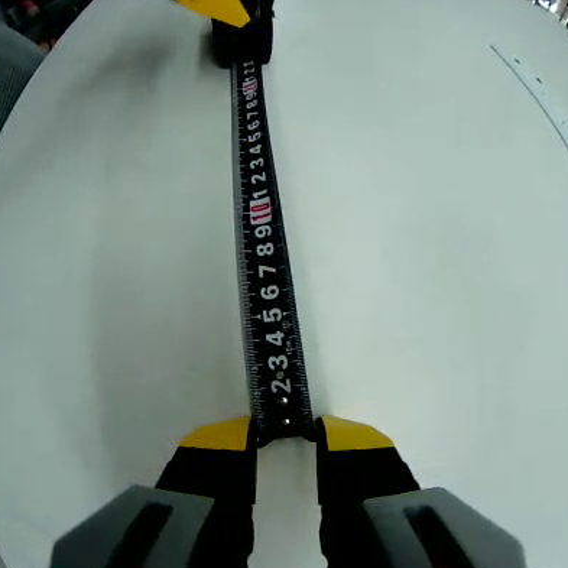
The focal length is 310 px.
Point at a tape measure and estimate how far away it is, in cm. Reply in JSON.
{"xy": [279, 398], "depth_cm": 11.4}
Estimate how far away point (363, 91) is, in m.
0.191
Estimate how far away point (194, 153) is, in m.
0.169
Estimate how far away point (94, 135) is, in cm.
17.6
